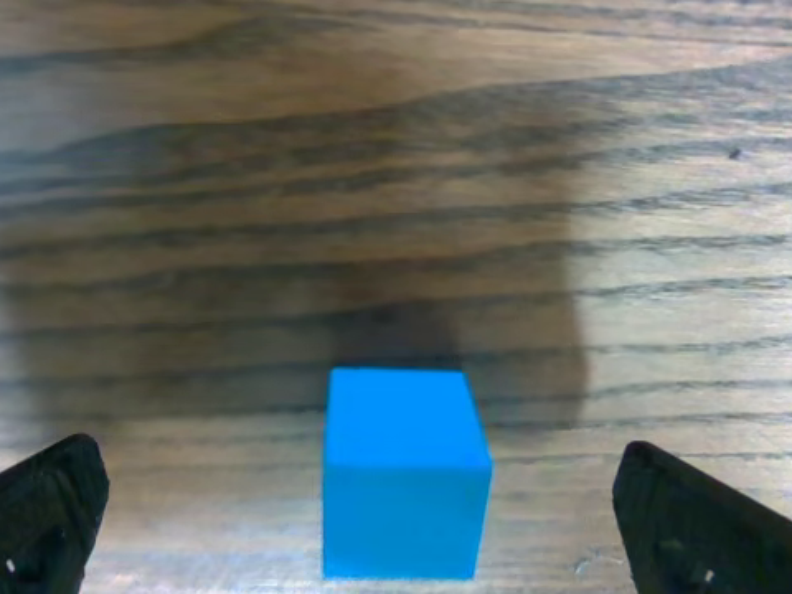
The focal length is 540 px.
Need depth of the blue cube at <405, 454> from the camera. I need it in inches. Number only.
3.1

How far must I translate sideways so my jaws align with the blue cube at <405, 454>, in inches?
right by 0.3

